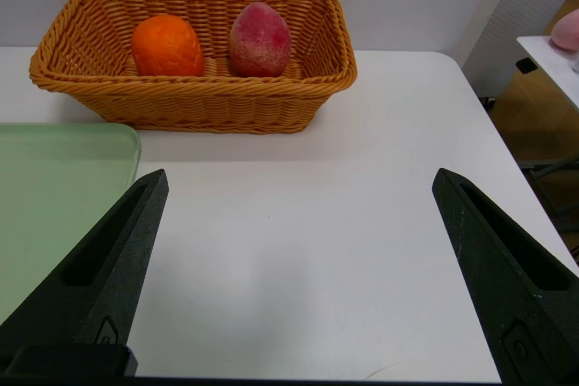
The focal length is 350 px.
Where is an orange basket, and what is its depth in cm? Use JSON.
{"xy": [217, 102], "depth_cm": 33.1}
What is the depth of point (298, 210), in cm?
33.3
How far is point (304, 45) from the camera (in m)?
0.438
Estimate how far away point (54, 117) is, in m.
0.394
